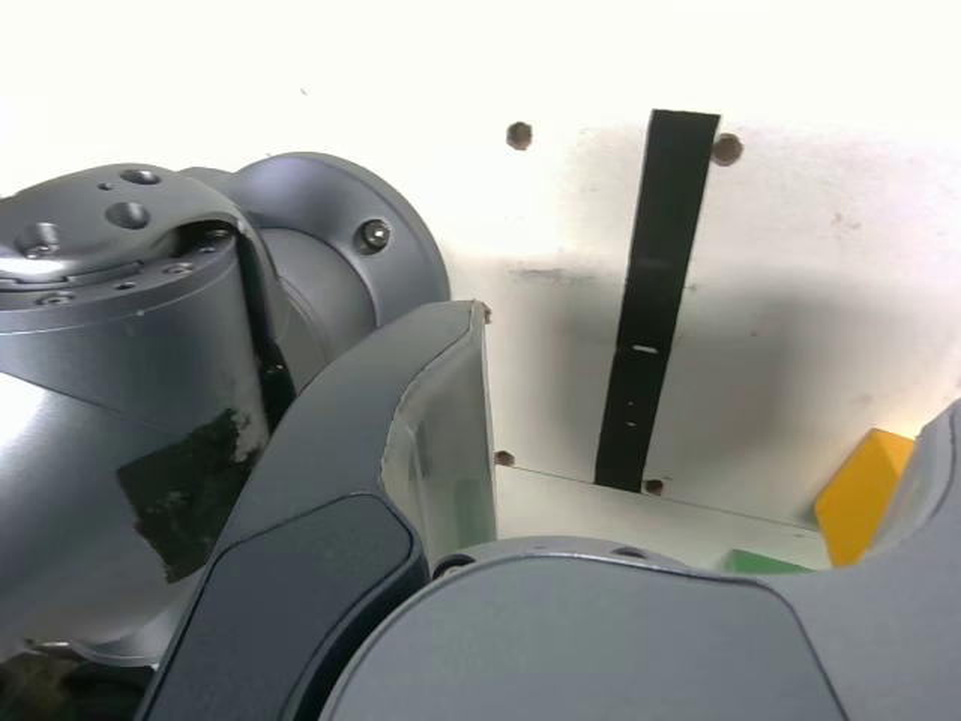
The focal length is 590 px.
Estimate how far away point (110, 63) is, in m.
0.216
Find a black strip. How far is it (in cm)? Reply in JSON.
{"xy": [679, 135], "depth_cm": 17.8}
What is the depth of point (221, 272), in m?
0.125
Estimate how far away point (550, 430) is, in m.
0.245
